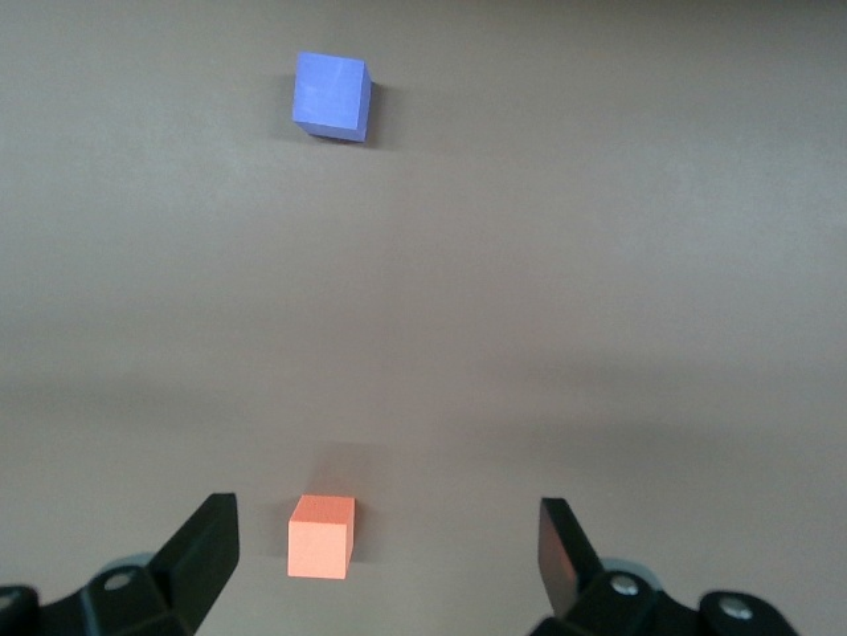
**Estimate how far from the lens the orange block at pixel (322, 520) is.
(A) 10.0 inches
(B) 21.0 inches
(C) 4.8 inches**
B

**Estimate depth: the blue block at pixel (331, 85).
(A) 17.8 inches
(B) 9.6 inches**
A

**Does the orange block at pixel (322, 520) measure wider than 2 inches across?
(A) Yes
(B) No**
A

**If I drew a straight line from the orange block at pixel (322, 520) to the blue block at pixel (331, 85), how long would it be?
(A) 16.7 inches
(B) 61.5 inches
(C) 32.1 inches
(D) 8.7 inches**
A

